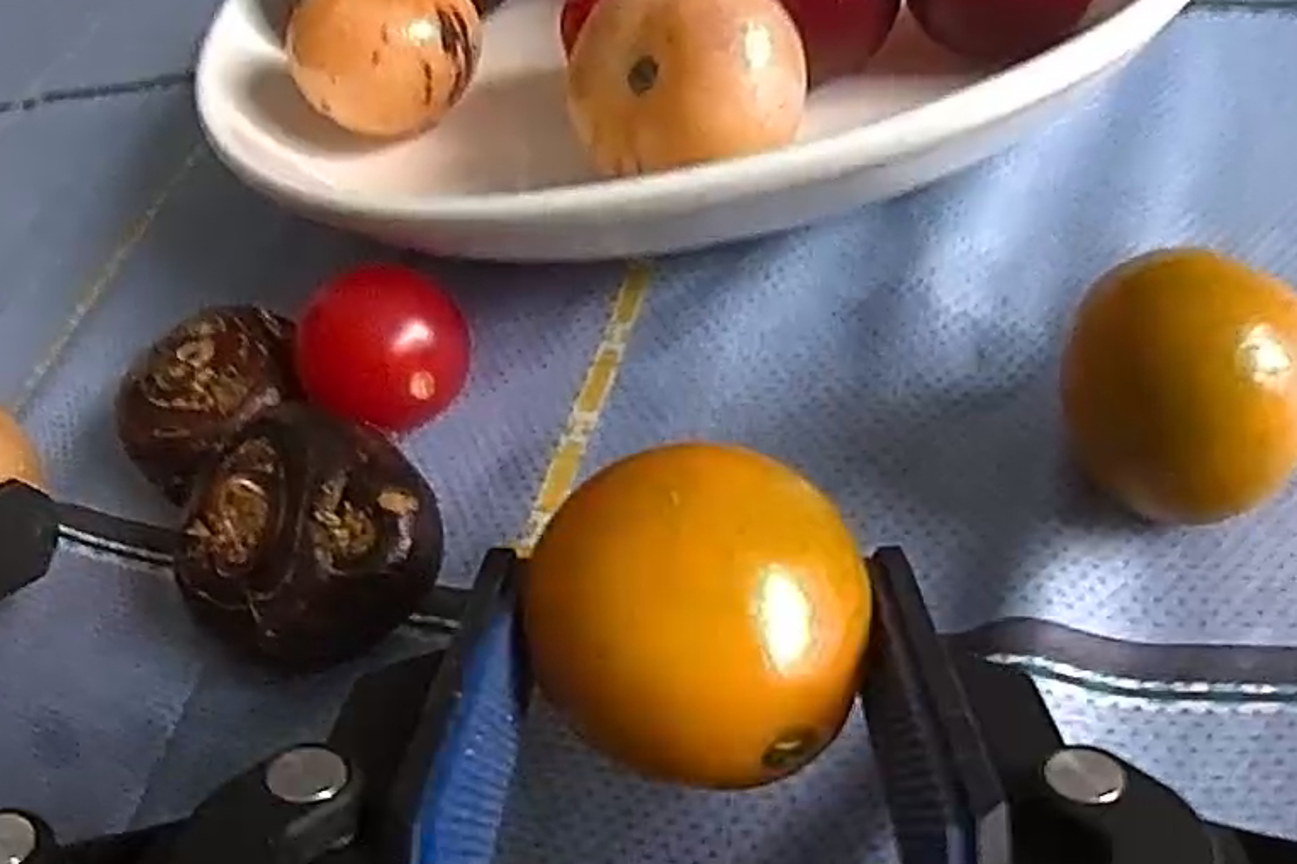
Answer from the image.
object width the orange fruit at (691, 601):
3.7 centimetres
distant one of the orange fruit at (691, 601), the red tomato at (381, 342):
the red tomato
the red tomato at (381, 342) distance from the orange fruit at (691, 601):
9.1 centimetres
